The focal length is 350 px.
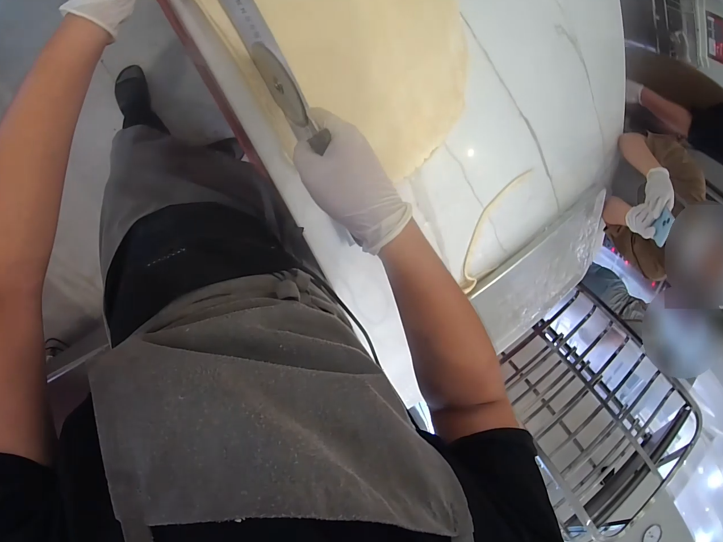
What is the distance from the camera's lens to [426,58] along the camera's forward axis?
366mm

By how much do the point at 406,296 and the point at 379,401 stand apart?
11.0cm

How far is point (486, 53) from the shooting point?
41.7 cm

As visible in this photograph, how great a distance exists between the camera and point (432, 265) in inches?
11.91

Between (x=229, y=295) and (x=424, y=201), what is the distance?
33.2cm

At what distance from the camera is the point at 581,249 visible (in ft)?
3.046

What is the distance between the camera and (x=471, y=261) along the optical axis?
666mm

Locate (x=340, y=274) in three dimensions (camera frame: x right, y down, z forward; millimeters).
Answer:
(-32, 6, 532)

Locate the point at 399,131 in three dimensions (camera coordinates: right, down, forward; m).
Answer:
(0.053, -0.174, 0.414)

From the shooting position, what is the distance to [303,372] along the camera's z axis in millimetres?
240

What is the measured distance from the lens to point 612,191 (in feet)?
2.914

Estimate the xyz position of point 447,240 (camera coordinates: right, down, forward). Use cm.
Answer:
(15.0, -5.2, 59.5)

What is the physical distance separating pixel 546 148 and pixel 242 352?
0.661 m

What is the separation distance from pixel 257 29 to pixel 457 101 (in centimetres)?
28.3

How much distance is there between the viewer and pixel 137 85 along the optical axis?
85.4 centimetres

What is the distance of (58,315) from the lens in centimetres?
105.2
